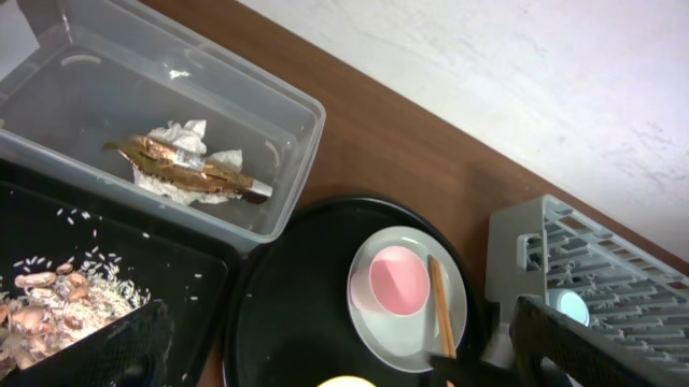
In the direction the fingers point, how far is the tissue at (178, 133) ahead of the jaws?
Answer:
Roughly 302 millimetres.
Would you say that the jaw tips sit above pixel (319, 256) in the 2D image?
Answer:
No.
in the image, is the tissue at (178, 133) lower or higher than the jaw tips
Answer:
Higher.
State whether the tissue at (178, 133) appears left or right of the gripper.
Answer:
Left.
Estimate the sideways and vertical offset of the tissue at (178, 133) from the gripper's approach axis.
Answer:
185 millimetres left, then 36 millimetres down.
